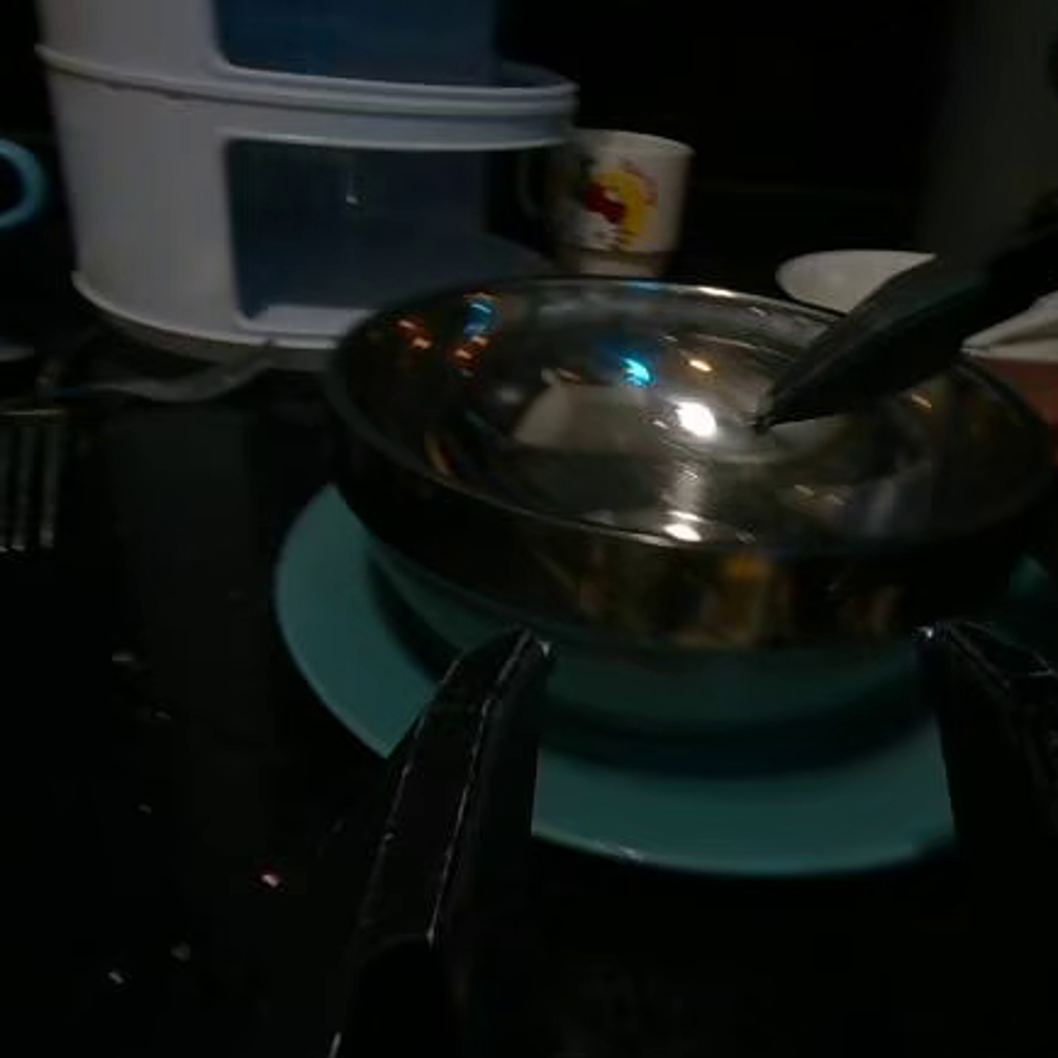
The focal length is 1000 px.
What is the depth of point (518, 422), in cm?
25.5
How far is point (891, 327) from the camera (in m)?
0.235
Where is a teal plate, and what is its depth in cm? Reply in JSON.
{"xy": [352, 656], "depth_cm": 22.9}
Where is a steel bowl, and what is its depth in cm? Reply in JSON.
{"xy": [557, 469], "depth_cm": 25.1}
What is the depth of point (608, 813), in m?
0.198
